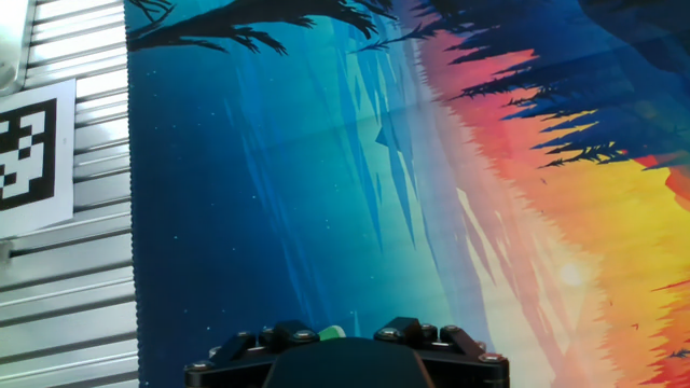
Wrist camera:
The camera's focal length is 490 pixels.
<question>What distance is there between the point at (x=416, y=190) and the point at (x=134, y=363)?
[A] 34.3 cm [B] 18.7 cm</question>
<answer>A</answer>
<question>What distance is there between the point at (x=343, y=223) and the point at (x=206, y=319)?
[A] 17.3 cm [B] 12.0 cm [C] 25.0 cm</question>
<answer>A</answer>
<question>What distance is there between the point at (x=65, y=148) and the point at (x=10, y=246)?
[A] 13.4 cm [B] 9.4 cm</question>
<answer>A</answer>
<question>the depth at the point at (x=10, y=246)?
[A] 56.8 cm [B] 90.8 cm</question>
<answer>A</answer>
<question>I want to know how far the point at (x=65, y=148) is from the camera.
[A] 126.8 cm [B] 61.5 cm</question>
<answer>B</answer>
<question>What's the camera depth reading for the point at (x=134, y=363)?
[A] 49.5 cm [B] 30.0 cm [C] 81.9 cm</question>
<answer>A</answer>
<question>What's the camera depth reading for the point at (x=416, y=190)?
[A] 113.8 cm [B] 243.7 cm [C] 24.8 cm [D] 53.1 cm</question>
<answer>D</answer>
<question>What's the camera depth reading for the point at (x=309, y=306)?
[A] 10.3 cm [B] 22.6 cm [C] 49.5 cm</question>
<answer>C</answer>
